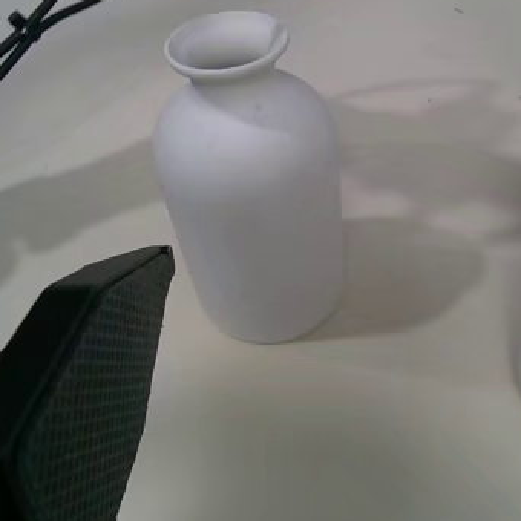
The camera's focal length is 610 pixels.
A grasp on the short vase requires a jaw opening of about 2.8 in.
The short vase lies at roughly 9.2 in from the camera.
